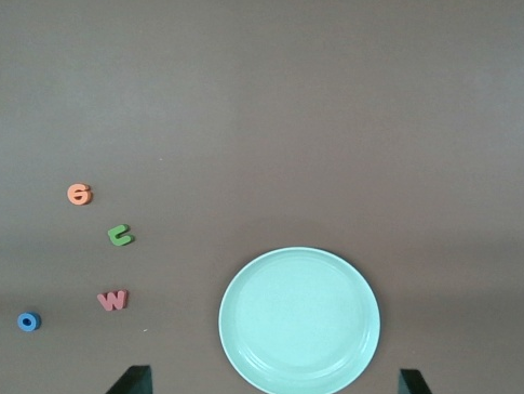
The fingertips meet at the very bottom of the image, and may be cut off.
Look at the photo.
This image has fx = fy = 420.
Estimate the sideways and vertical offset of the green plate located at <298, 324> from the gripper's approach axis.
Right 0.005 m and down 0.107 m.
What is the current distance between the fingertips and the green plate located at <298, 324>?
Approximately 0.375 m.
